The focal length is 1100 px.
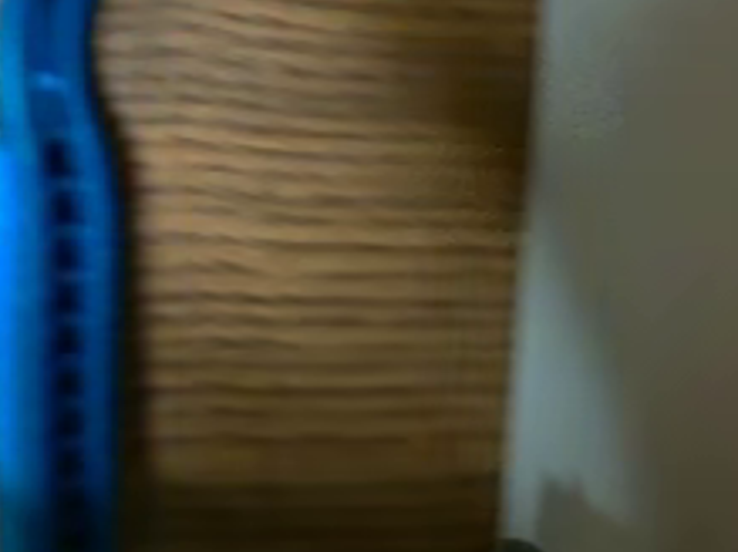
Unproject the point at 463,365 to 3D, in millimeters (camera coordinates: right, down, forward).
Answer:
(10, 10, 131)

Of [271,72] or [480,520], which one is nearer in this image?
[271,72]

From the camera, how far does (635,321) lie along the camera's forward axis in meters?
0.11

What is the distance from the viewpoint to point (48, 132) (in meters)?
0.10

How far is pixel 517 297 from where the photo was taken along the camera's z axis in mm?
129

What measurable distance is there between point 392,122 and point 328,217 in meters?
0.01

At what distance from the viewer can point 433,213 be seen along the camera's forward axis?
0.403 ft

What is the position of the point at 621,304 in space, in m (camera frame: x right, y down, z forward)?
(0.025, 0.003, 0.115)

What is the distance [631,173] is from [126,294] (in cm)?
5.3

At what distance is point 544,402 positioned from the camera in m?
0.13

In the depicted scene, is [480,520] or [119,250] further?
[480,520]

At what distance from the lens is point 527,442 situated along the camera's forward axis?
0.13m

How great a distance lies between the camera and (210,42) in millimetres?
109

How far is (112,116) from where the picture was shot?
0.355ft

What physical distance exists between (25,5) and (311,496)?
6.5 cm

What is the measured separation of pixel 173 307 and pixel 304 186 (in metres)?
0.02

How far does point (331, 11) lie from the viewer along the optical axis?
11.2 cm

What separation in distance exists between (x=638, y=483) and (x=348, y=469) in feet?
0.11

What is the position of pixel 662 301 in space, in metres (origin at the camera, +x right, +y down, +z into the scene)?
(0.027, 0.002, 0.110)
